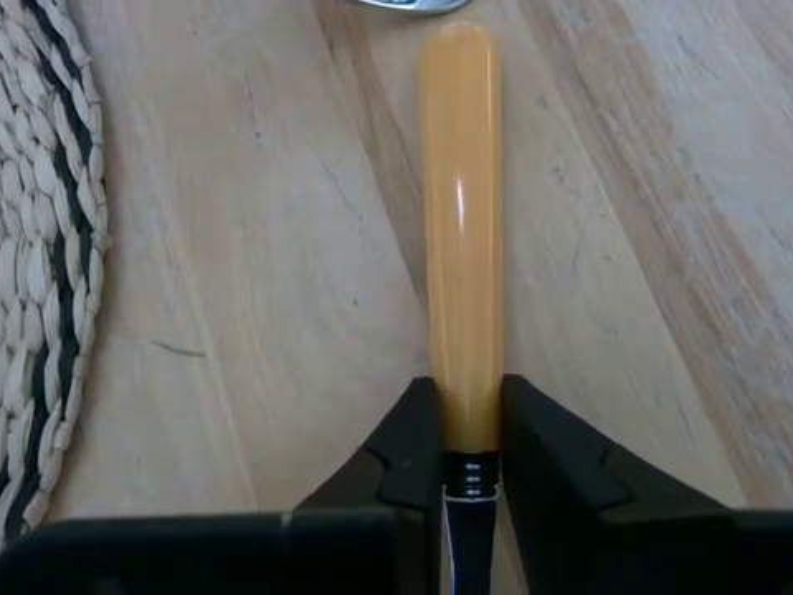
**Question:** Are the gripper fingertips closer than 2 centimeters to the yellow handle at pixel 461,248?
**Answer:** Nope

